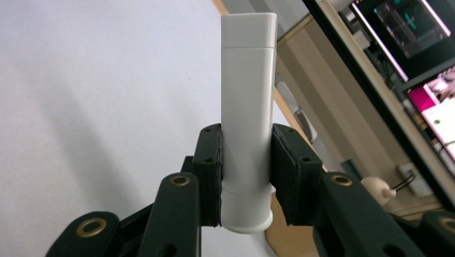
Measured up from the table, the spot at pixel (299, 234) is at 4 cm.
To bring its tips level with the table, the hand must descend 9 cm.
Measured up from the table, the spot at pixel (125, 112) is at 0 cm.
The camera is 15 cm above the table.
